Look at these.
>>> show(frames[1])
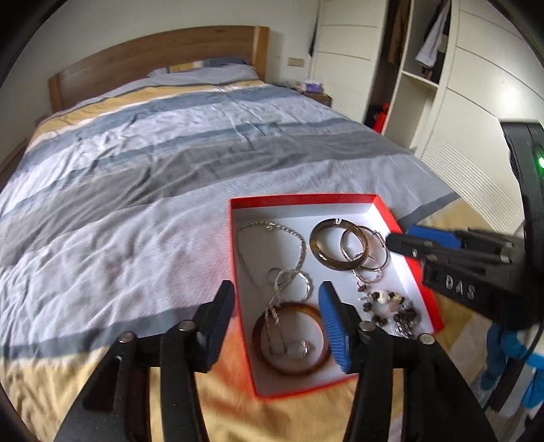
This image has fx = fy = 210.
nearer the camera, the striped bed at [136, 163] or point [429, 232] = point [429, 232]
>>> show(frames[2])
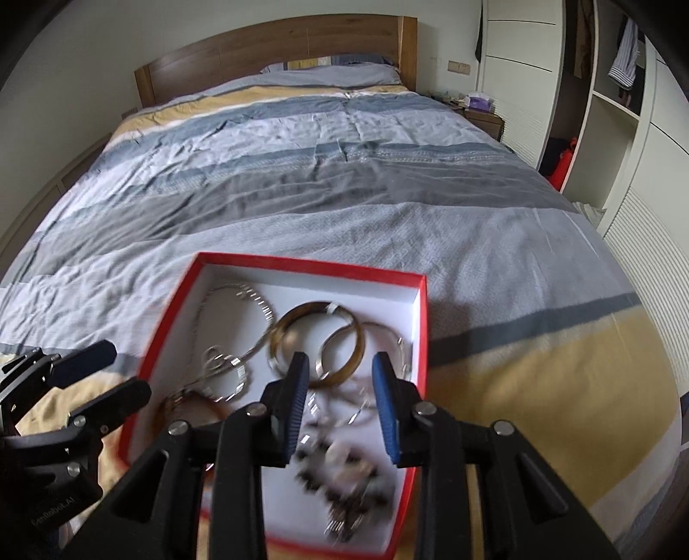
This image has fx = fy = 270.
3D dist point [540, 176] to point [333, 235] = 19.3 inches
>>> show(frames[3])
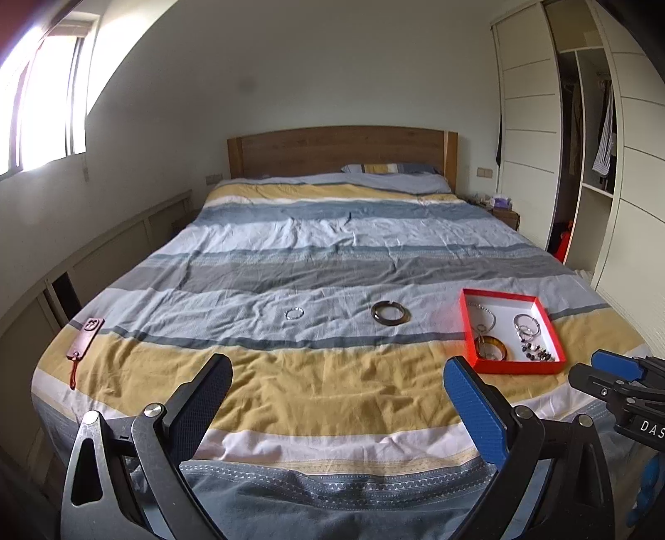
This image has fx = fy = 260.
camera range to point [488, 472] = 8.6 inches
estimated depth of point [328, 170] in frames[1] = 14.3 inches
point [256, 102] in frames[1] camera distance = 28.7 inches
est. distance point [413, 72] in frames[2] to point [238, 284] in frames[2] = 67.7 inches
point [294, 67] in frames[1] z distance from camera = 59.8 inches
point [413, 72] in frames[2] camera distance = 46.1 inches
